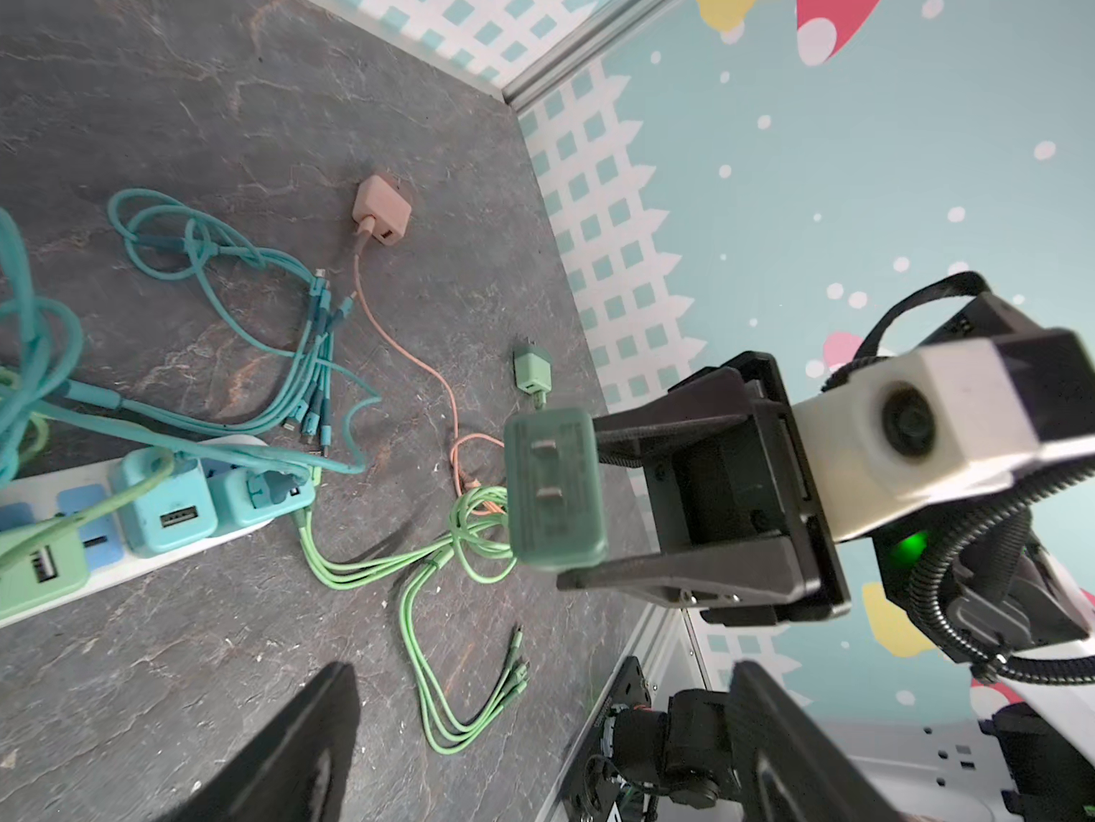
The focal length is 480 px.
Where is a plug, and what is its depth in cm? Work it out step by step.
Pixel: (383, 205)
Edge pixels: (356, 200), (409, 215)
Size in the image = sqrt((409 - 356)**2 + (215 - 200)**2) = 55 px
Actual size ~ 4.5 cm
Distance from the camera = focal length * actual size / size in the image = 480 * 4.5 / 55 = 39.3 cm
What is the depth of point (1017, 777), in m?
0.35
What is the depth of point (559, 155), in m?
0.74
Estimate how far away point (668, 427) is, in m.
0.18
